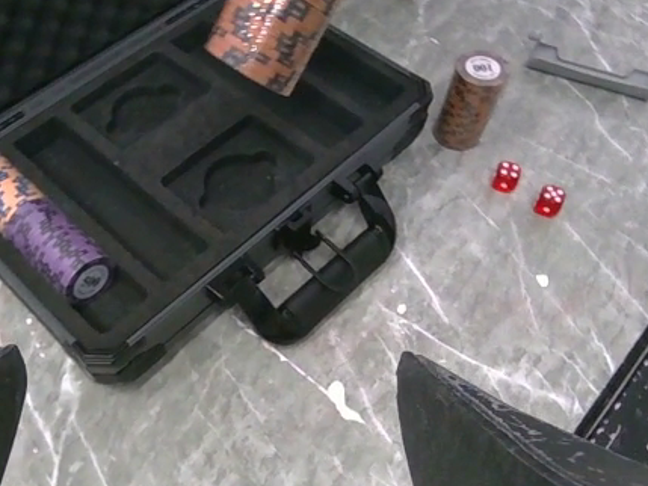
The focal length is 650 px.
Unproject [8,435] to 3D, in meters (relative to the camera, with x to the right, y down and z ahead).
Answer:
(-0.068, 0.042, 0.131)

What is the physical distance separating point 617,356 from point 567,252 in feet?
0.28

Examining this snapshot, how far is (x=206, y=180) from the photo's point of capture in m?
0.47

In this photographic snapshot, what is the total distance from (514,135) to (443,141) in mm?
62

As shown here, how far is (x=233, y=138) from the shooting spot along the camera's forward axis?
0.49m

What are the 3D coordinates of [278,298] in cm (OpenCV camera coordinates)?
(-3.2, 3.8, 45.2)

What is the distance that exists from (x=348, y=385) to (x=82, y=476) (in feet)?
0.59

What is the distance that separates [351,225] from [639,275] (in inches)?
8.28

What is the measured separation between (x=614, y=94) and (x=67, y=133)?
465 mm

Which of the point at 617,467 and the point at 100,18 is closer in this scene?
the point at 617,467

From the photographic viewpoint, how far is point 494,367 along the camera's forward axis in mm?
451

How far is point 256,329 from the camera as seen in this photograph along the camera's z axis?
427mm

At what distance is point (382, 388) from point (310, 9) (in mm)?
263

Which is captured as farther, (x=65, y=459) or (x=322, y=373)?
(x=322, y=373)

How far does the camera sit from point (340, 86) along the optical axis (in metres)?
0.54

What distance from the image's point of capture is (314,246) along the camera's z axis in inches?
17.58

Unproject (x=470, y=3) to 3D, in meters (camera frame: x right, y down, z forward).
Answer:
(0.139, -0.231, 0.674)

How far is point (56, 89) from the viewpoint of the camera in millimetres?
495

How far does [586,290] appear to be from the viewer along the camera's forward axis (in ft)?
1.62

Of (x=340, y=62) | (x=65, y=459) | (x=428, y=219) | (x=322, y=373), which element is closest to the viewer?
(x=65, y=459)

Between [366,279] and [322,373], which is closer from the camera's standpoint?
[322,373]

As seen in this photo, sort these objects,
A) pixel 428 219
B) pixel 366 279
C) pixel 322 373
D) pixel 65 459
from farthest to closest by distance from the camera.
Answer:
pixel 428 219 > pixel 366 279 > pixel 322 373 > pixel 65 459

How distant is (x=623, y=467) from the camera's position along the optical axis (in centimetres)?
8.8
